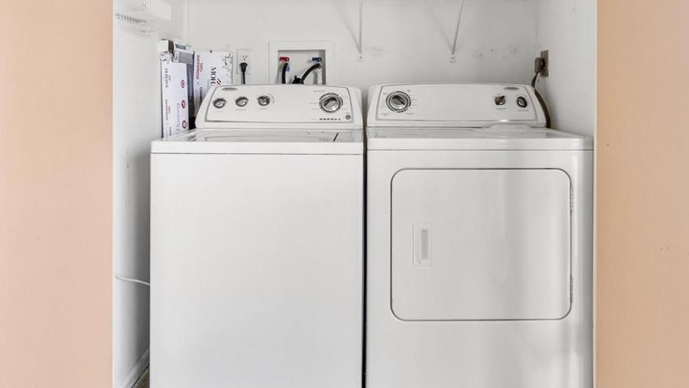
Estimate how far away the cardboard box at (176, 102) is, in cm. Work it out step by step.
Edge pixels: (169, 58), (171, 136)
Physical size ~ 31.6 cm
Size in pixels = sqrt((171 - 169)**2 + (136 - 58)**2) = 78 px
Focal length ~ 560 px
Distance = focal length * physical size / size in pixels = 560 * 31.6 / 78 = 226.9 cm
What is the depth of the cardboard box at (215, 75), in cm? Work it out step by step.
Edge pixels: (198, 51), (198, 107)
Physical size ~ 24.9 cm
Size in pixels = 107 - 51 = 56 px
Distance = focal length * physical size / size in pixels = 560 * 24.9 / 56 = 249.0 cm
